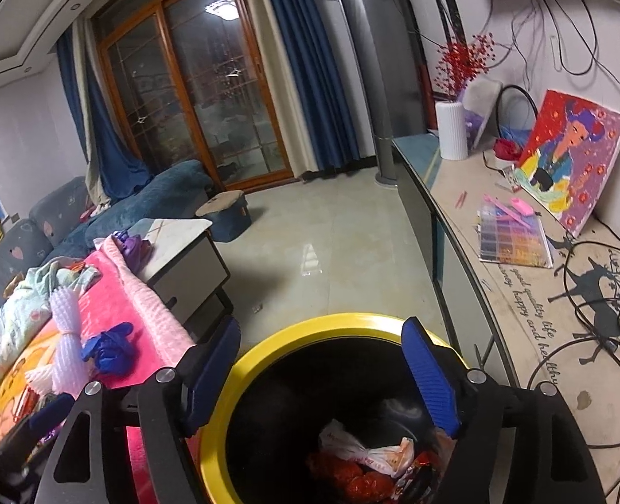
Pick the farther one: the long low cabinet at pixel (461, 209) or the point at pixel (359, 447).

The long low cabinet.

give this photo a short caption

robot gripper over a bin in a living room

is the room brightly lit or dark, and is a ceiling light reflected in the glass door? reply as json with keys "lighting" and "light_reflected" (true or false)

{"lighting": "brightly lit", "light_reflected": true}

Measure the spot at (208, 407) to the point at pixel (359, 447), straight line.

38.4 cm.

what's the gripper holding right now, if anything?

nothing, its jaws are open and empty

